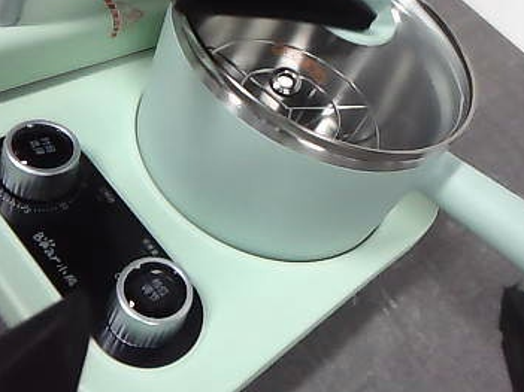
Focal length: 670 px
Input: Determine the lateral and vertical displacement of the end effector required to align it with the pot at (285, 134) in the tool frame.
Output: Shift 0.2 in to the left and 0.9 in down.
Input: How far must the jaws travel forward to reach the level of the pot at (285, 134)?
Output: It's 6.2 in.
